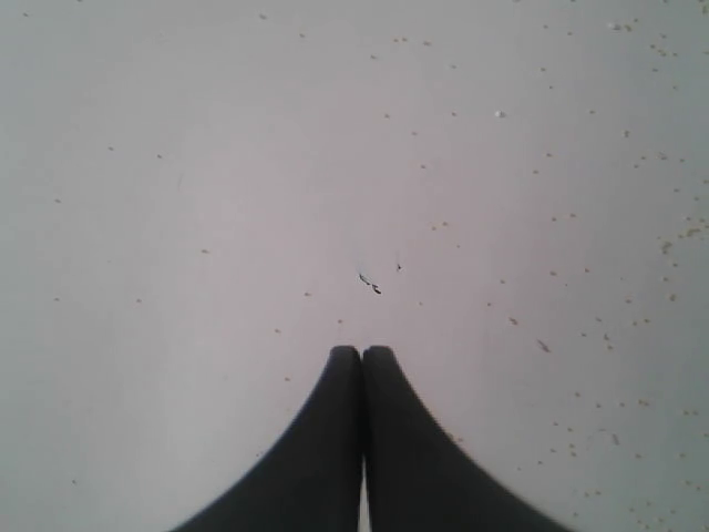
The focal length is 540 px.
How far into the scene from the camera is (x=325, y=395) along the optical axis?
9.3 cm

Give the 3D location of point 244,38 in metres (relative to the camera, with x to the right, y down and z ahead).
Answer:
(-0.055, -0.103, 0.278)

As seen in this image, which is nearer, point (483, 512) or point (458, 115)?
point (483, 512)

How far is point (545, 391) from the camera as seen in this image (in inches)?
10.43

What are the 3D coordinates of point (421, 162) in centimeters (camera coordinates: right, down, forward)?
(3.4, -3.9, 27.1)

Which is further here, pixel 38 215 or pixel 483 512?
pixel 38 215

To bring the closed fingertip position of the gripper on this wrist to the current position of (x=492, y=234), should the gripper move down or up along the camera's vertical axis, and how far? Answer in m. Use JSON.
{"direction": "up", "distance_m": 0.035}

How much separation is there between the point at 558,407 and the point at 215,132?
0.711 ft

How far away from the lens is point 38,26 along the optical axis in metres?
0.286

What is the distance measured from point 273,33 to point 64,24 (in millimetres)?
109

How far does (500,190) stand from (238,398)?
0.166m

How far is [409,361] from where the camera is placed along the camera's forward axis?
270mm

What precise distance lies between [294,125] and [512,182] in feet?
0.368

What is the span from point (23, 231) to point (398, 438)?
10.67 inches

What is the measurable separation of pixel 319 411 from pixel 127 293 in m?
0.220

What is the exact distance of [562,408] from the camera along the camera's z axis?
26.4cm

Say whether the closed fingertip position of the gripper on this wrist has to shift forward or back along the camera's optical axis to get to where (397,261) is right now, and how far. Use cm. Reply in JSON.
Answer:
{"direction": "forward", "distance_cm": 15.1}

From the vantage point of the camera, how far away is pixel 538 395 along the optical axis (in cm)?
26.5

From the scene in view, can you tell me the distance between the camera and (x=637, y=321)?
263 mm

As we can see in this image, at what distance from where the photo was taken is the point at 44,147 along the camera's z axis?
0.930 feet

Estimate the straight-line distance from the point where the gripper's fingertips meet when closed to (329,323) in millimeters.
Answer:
154

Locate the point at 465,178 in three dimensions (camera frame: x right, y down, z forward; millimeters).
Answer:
(56, -31, 270)

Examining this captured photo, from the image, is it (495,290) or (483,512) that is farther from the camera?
(495,290)

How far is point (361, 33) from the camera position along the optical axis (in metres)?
0.275

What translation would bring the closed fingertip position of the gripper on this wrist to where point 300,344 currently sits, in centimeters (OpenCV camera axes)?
(-2.8, 2.0, 15.4)
